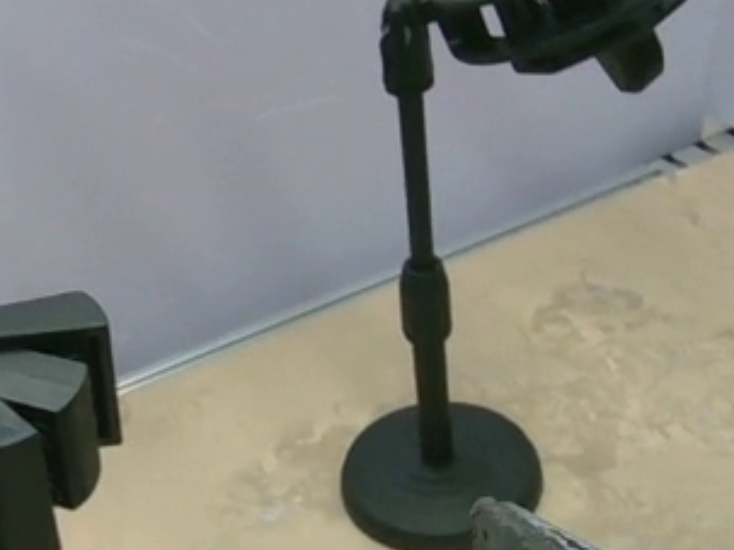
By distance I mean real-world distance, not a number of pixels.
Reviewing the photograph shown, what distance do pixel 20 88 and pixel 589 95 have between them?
1.425ft

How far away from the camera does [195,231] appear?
2.474ft

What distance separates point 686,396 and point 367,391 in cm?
18.5

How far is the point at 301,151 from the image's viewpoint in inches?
30.15

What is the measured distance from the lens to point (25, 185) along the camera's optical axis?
67.9 cm

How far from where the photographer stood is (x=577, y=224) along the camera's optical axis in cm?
80.7

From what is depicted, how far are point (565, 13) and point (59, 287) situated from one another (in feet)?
1.431

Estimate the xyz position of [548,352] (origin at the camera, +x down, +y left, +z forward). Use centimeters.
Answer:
(5.0, -11.1, 69.3)

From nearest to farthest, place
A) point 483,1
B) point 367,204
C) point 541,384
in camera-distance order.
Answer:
point 483,1, point 541,384, point 367,204

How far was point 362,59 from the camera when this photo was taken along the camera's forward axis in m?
0.754

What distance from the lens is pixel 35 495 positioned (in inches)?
8.43

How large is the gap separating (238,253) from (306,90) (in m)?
0.125

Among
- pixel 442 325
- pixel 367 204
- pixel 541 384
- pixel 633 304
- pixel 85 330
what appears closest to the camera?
pixel 85 330

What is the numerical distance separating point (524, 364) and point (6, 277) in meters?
0.348

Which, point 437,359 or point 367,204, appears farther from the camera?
point 367,204

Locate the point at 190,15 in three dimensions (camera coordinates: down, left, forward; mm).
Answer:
(-164, 114, 682)

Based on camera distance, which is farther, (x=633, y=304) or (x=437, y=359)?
(x=633, y=304)

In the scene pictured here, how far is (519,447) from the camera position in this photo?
23.88 inches

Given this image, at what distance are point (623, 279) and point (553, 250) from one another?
0.058 m

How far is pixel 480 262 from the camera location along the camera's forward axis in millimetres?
782

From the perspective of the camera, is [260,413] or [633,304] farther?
[633,304]

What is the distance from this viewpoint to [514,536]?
0.137 metres

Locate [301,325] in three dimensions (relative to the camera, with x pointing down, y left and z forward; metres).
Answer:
(0.036, 0.047, 0.744)
